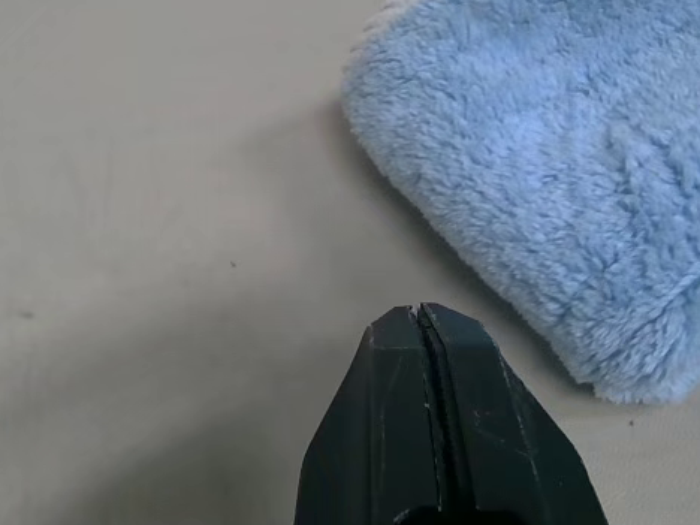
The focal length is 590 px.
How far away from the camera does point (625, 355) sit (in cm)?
10.4

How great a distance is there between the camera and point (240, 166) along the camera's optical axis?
0.571 ft

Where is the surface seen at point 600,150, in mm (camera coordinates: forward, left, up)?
(114, -49, 22)

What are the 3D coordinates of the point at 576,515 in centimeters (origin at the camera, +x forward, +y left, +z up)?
(5.8, -2.3, -2.5)

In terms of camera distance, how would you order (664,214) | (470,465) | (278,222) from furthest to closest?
(278,222) → (664,214) → (470,465)

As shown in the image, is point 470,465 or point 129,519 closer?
point 470,465

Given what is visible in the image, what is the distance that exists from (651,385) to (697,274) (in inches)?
0.92

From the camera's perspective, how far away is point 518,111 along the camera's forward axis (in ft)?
0.398

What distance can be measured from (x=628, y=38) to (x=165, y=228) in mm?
122

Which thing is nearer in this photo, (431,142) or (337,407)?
(337,407)

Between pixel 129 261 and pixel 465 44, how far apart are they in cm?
9.8

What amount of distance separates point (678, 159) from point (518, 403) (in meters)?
0.066

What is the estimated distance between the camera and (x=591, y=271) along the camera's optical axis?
102mm

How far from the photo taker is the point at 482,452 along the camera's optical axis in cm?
6.2

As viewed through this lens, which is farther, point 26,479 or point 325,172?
point 325,172

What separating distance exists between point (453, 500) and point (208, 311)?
0.092 metres

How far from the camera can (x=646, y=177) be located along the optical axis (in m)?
0.106

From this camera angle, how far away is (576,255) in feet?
0.340

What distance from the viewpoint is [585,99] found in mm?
123

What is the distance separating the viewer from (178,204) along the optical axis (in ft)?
0.543

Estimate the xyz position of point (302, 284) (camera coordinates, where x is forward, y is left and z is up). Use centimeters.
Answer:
(14.1, 1.1, -0.5)

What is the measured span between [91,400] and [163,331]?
0.069 feet

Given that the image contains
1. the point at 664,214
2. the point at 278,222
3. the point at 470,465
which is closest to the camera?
the point at 470,465
